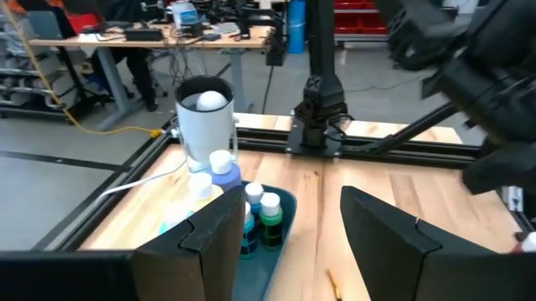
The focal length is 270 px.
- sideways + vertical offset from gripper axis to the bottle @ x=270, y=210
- 1.0 cm left, then 15.4 cm down
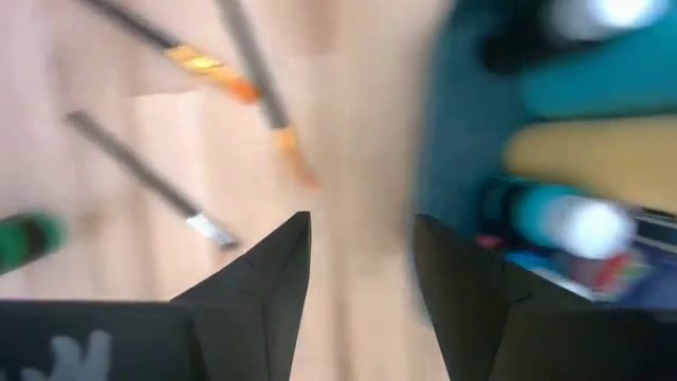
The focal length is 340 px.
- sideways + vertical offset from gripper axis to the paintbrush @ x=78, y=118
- 18.6 cm left, then 2.2 cm up
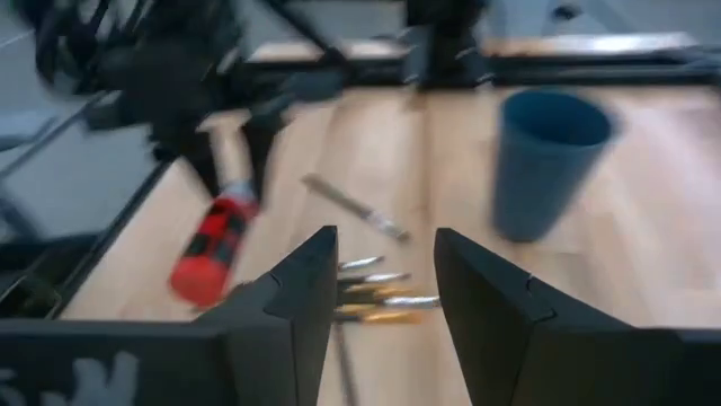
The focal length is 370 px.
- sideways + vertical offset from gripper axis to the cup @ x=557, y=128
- 16.1 cm right, then 0.8 cm up
